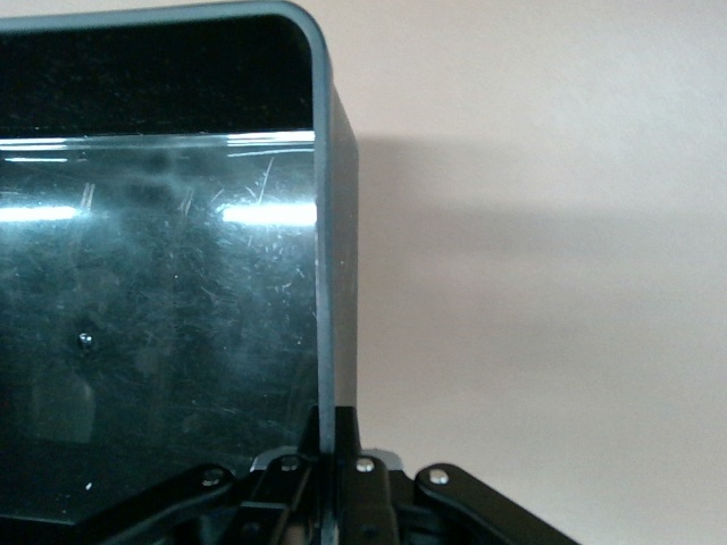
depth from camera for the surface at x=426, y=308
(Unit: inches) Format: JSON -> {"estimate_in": 12.4}
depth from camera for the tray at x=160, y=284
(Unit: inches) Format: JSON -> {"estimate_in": 9.6}
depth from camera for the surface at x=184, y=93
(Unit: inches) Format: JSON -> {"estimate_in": 6.7}
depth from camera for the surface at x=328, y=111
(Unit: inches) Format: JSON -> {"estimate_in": 4.6}
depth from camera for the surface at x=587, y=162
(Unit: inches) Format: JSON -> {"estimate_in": 11.4}
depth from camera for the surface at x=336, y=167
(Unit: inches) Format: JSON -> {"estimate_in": 5.2}
